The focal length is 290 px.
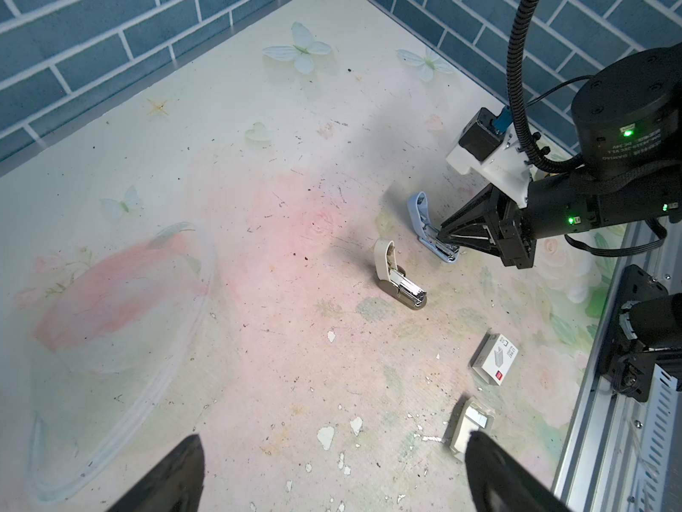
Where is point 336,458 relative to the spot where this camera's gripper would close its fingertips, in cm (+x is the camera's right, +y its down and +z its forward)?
(-0.1, 14.0, 19.7)

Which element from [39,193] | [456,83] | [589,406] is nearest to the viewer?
[39,193]

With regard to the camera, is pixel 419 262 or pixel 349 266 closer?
pixel 349 266

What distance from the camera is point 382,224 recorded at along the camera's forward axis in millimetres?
411

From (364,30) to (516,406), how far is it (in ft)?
2.060

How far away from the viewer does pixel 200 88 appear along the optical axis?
43.3 centimetres

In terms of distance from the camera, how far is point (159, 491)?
64 millimetres

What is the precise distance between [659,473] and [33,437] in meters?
0.707

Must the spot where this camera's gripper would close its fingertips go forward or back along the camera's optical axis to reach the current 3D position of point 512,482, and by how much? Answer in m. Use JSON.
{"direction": "back", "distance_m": 0.023}

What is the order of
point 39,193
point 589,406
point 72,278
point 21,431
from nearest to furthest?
point 21,431, point 72,278, point 39,193, point 589,406

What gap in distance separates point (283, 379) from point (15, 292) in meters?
0.288

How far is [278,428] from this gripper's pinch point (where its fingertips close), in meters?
0.233

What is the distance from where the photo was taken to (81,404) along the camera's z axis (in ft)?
0.847

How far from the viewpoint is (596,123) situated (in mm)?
208

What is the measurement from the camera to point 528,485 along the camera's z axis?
2.59 inches

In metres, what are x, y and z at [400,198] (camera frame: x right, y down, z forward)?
(0.088, -0.077, 0.436)

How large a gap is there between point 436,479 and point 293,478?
15.6 centimetres

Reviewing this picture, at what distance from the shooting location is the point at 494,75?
0.611 meters

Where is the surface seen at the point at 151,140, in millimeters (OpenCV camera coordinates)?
(-251, -141, 383)

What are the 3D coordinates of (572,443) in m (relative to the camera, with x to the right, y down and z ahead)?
(0.289, 0.218, 0.350)

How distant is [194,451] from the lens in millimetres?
81

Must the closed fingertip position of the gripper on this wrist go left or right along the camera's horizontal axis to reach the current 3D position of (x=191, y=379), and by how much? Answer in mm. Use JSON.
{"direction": "left", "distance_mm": 153}

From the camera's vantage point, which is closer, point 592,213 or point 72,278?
point 592,213

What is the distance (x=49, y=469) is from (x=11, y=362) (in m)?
0.103

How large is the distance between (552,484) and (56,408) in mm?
538

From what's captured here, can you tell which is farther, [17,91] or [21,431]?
[17,91]

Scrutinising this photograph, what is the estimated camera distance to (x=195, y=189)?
370mm
